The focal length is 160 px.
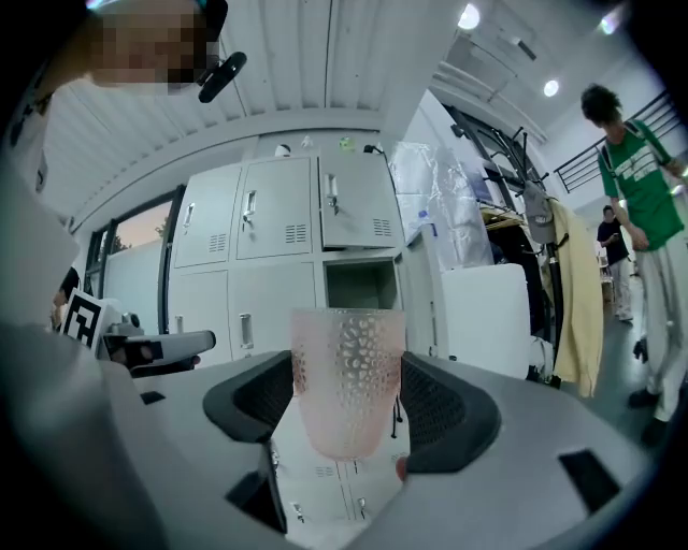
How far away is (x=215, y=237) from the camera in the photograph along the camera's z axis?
48.2cm

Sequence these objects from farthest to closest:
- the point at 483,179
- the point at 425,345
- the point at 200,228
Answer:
the point at 483,179, the point at 200,228, the point at 425,345

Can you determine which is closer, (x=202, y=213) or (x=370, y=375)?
(x=370, y=375)

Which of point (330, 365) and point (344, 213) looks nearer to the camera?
point (330, 365)

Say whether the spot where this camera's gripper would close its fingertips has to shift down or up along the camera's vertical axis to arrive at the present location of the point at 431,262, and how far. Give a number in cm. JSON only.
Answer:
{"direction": "up", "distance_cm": 7.5}

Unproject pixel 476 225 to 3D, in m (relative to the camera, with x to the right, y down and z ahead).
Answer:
(0.592, -0.220, 0.597)

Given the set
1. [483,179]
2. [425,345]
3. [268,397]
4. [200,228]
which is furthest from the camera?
[483,179]

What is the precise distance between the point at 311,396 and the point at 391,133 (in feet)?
5.92

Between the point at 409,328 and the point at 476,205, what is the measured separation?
67.2cm

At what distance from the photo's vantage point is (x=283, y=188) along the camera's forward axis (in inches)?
21.20

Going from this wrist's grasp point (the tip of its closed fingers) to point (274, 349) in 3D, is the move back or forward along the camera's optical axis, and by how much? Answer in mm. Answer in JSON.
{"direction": "forward", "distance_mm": 332}

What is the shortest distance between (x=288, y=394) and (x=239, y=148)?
1742mm

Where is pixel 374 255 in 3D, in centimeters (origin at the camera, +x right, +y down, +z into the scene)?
(9.8, -6.2, 52.9)

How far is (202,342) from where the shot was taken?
0.15 meters

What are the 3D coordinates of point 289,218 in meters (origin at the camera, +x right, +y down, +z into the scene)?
(-0.188, -0.189, 0.522)

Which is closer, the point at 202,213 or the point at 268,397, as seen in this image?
the point at 268,397

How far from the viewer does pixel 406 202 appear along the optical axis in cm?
58.5

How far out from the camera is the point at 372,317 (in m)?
0.07

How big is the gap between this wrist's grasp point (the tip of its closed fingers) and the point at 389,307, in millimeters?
673

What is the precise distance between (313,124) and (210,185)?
1106 millimetres

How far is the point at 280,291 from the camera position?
47.4 centimetres

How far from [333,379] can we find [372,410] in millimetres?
32

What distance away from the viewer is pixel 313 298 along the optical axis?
1.584 ft

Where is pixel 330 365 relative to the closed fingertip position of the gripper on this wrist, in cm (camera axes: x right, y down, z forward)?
(0.0, -1.0, -3.6)

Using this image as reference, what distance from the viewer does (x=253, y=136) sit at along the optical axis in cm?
106.2

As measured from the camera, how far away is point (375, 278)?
90.6 centimetres

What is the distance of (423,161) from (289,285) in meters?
0.79
